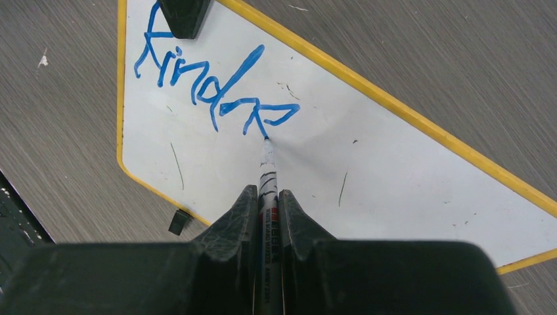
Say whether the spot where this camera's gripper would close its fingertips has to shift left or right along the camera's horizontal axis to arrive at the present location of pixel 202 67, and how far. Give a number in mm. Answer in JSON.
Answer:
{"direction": "left", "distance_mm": 42}

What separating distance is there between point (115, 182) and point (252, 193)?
232 mm

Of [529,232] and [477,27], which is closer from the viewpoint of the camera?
[529,232]

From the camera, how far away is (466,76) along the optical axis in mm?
363

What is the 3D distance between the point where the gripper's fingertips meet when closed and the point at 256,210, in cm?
2.8

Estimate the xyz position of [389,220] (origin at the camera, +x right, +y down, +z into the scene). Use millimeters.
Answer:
(81, 42, 200)

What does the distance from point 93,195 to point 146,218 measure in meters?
0.061

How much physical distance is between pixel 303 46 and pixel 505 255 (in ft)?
0.605

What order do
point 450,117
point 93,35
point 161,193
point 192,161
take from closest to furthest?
point 192,161, point 161,193, point 93,35, point 450,117

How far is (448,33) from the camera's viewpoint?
365 millimetres

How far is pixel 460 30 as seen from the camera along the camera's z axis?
14.43 inches

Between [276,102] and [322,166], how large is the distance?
5.3 centimetres

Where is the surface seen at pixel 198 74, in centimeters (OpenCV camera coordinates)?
(-4.9, -5.6, 18.1)

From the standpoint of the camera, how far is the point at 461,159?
0.155 meters

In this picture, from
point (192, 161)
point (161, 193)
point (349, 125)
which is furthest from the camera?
point (161, 193)

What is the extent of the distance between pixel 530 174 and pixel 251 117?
0.387 m

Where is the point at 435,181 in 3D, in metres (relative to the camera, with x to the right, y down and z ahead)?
(0.096, 0.012, 0.169)

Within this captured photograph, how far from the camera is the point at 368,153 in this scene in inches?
6.82

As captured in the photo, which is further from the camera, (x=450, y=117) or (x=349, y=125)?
(x=450, y=117)

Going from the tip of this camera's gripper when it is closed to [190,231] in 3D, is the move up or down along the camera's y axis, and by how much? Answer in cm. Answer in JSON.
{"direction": "down", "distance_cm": 5.9}

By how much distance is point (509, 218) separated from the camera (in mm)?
166

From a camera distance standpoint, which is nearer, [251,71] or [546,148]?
[251,71]

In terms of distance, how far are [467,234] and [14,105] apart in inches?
17.00

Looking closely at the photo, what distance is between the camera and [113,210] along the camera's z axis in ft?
0.986

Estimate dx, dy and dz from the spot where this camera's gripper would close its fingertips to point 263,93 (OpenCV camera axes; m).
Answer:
(-0.004, -0.059, 0.024)

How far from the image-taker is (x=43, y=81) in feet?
0.996

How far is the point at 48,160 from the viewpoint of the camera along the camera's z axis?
0.976 feet
